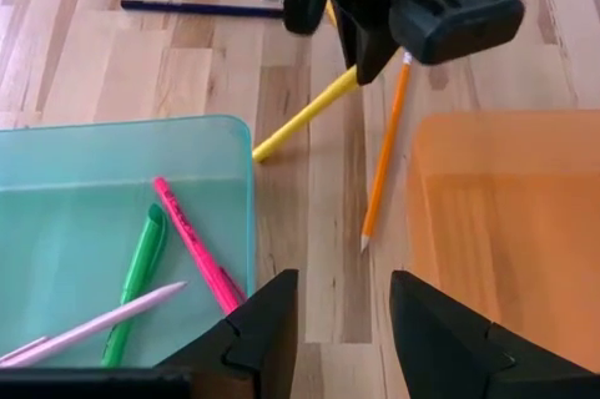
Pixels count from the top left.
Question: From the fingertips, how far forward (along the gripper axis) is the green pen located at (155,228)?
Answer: Around 17.1 centimeters to go.

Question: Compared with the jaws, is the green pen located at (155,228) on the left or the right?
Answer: Left, no doubt.

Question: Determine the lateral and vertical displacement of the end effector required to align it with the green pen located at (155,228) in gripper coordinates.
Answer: It's 12.4 centimeters left and 4.8 centimeters down.

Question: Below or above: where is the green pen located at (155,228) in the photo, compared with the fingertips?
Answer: The green pen located at (155,228) appears above the fingertips in the photo.

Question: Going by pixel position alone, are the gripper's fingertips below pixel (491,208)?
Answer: Yes.

